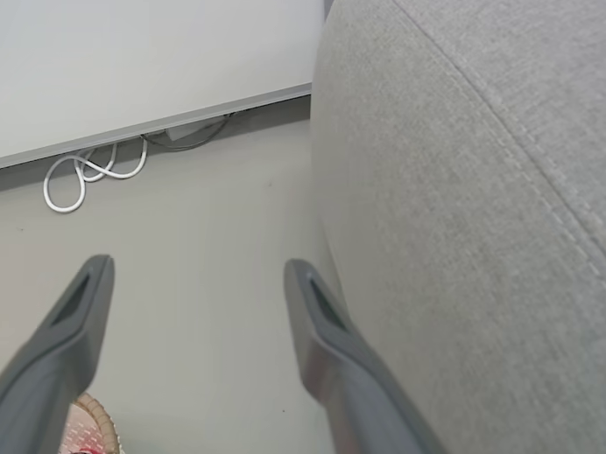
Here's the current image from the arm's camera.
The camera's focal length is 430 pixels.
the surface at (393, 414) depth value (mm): 69
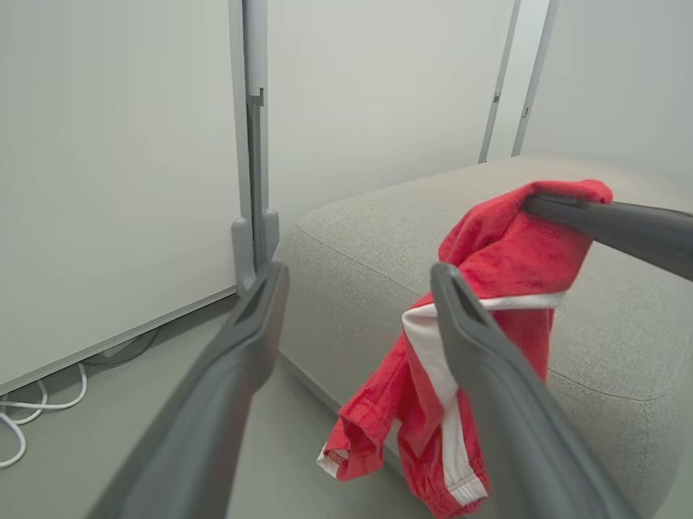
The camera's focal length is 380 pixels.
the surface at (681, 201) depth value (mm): 741
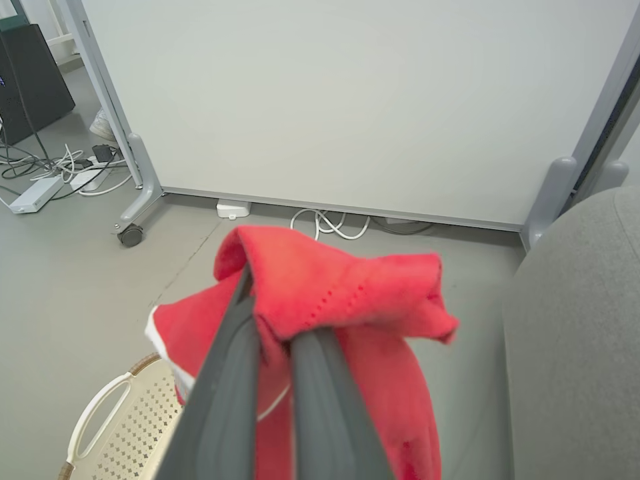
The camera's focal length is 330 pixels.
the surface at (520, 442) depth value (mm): 363
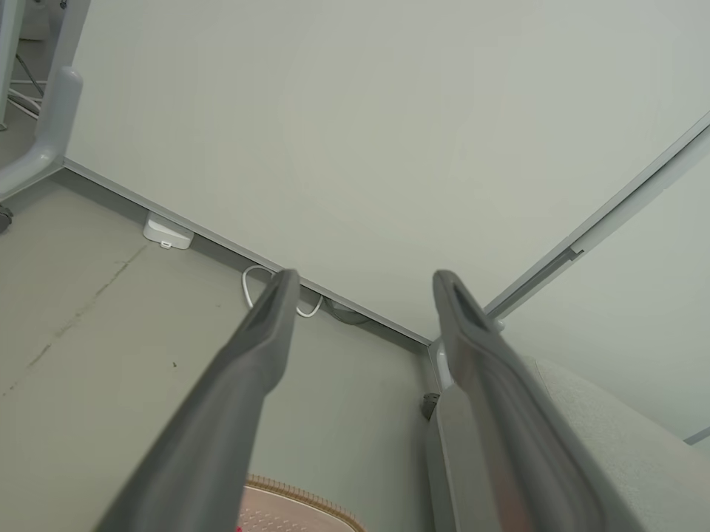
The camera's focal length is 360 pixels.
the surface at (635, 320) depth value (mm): 905
